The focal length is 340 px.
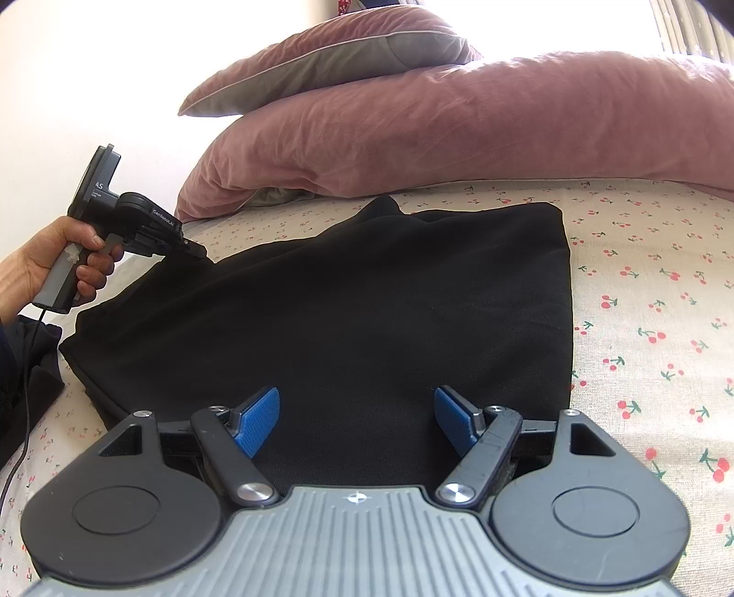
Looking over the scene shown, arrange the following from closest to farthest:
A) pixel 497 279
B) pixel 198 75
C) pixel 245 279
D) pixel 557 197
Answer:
pixel 497 279, pixel 245 279, pixel 557 197, pixel 198 75

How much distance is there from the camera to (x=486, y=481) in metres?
0.051

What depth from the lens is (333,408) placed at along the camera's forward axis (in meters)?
0.131

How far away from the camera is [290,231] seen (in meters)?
0.440

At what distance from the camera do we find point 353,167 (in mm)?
437

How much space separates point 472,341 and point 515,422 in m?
0.064

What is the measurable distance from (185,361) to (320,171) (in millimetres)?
384

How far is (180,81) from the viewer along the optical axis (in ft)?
3.715

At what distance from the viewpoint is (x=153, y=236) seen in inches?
12.59

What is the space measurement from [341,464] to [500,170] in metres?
0.376

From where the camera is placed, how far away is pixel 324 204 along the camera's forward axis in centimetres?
51.0

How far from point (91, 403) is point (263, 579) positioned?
27.1 cm

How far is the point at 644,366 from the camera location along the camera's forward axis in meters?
0.125

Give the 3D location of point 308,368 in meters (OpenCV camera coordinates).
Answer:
(-0.022, 0.025, 0.153)

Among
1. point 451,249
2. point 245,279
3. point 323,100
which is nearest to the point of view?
point 451,249

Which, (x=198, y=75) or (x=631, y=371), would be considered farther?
(x=198, y=75)

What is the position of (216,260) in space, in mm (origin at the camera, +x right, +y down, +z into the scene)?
(-199, -76, 448)

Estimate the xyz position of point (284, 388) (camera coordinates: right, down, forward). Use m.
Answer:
(-0.032, 0.033, 0.147)

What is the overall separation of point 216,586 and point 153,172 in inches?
61.10

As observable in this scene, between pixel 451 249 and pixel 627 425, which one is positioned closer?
pixel 627 425

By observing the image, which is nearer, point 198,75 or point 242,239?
point 242,239

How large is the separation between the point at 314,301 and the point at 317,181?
36.5cm

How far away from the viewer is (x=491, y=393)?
112mm
